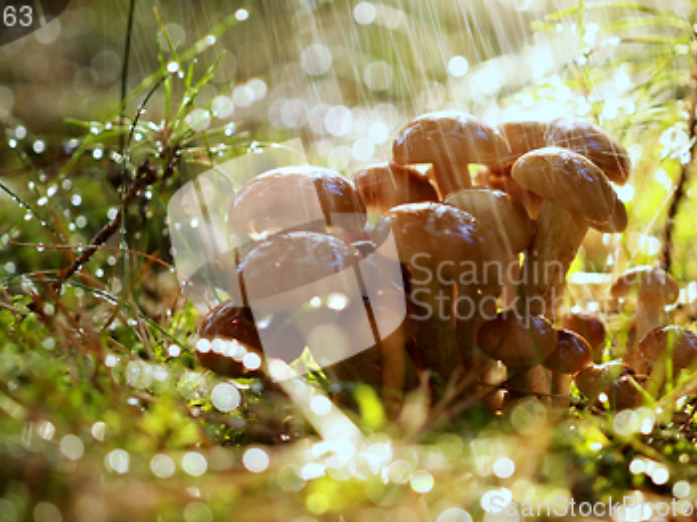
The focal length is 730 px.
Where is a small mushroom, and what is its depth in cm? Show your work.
Location: (441, 269)
Edge pixels: (435, 204), (451, 377)
Apparent span = sqrt((451 - 435)^2 + (377 - 204)^2) = 174 px
Real span ≈ 5.3 cm
Distance from the camera = focal length * real span / apparent span = 730 * 5.3 / 174 = 22.2 cm
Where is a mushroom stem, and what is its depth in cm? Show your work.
Location: (550, 258)
Edge pixels: (534, 313), (562, 208)
Apparent span = sqrt((562 - 534)^2 + (313 - 208)^2) = 109 px
Real span ≈ 4.0 cm
Distance from the camera = focal length * real span / apparent span = 730 * 4.0 / 109 = 26.8 cm
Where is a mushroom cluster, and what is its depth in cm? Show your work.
Location: (445, 260)
Edge pixels: (206, 319), (624, 208)
Apparent span = sqrt((624 - 206)^2 + (319 - 208)^2) = 432 px
Real span ≈ 13.8 cm
Distance from the camera = focal length * real span / apparent span = 730 * 13.8 / 432 = 23.3 cm
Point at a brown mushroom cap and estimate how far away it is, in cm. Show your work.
Location: (297, 202)
Edge pixels: (232, 204), (361, 200)
Apparent span = sqrt((361 - 232)^2 + (204 - 200)^2) = 129 px
Real span ≈ 4.1 cm
Distance from the camera = focal length * real span / apparent span = 730 * 4.1 / 129 = 23.2 cm
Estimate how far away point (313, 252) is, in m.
0.206
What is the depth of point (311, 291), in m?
0.205
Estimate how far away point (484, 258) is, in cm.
22.2
